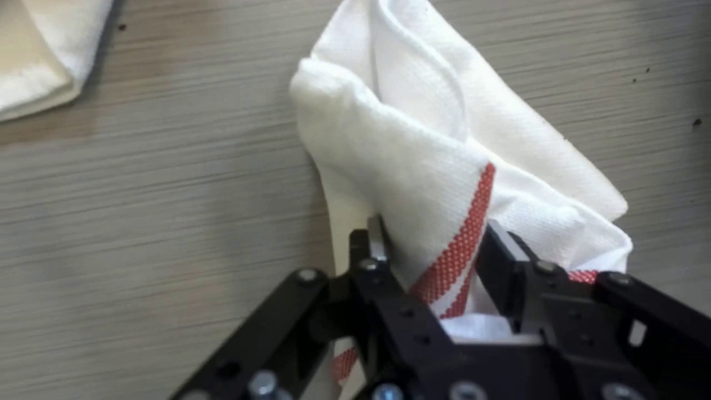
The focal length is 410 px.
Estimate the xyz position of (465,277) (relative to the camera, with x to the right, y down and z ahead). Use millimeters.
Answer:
(39, 27, 144)

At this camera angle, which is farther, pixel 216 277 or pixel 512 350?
pixel 216 277

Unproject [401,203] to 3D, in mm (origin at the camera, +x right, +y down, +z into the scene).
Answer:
(16, 1, 141)

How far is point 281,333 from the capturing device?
0.309ft

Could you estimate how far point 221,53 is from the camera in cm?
16.3

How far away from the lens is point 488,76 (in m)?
0.16

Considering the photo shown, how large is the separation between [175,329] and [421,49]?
0.17m

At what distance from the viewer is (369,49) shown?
15.7 cm

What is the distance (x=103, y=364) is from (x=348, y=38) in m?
0.19

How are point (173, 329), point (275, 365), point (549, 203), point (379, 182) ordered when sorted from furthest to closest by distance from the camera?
1. point (173, 329)
2. point (549, 203)
3. point (379, 182)
4. point (275, 365)

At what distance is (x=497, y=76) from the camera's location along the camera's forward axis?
167mm

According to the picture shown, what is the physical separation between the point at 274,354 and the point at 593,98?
0.17 metres

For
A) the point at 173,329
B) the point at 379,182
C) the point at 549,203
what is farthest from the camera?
the point at 173,329

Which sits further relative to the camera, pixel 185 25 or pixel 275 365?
pixel 185 25

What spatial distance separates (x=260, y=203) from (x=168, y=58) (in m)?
0.07

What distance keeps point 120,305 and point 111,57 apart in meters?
0.11

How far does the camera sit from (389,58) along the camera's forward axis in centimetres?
15.3

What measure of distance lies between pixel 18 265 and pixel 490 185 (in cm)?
20.5

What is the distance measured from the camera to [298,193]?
179 millimetres

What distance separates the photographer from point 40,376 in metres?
0.20

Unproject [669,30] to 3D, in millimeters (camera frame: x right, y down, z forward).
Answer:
(128, -70, 167)

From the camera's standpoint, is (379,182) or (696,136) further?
(696,136)

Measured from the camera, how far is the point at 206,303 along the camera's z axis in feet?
0.62
